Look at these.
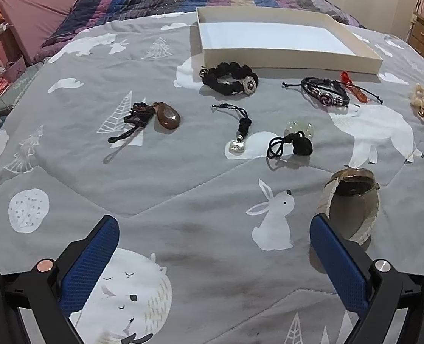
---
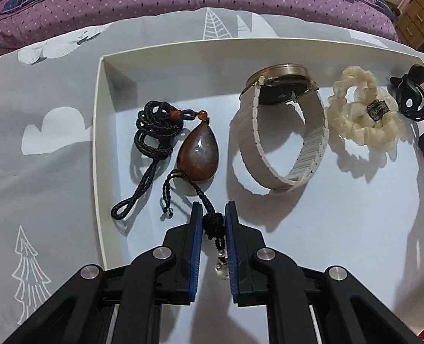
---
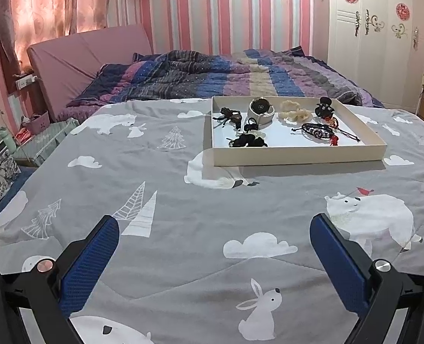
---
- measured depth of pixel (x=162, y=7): 246 centimetres
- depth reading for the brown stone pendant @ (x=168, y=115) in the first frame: 25 centimetres
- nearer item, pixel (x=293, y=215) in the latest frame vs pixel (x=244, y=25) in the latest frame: pixel (x=293, y=215) in the latest frame
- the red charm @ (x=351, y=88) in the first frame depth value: 29 centimetres
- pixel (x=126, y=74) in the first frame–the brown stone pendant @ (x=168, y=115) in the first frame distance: 14 centimetres
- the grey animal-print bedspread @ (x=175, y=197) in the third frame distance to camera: 31 centimetres
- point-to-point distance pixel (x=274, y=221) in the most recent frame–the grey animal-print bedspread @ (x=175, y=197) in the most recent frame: 13 centimetres
